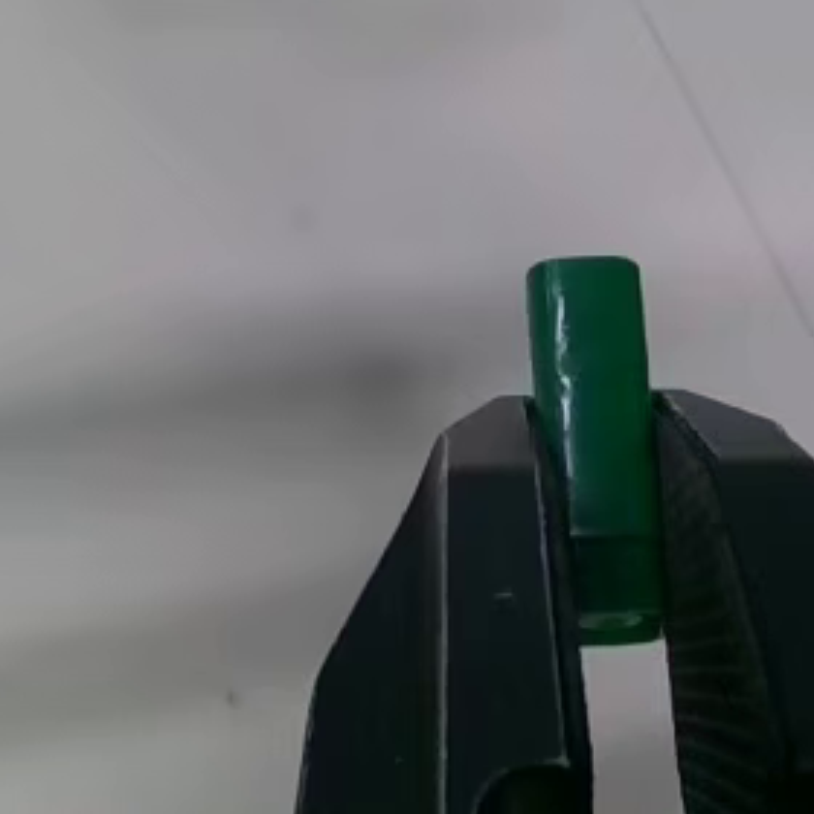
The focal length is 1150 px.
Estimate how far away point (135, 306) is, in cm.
20.0
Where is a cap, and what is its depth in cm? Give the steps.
Location: (588, 414)
Edge pixels: (578, 256), (618, 644)
Apparent span = √((618 − 578)² + (644 − 256)²) = 390 px
Actual span ≈ 3.4 cm
Depth = focal length × actual span ÷ apparent span = 1150 × 3.4 ÷ 390 = 10.0 cm
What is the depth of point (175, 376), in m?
0.197
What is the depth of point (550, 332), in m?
0.101
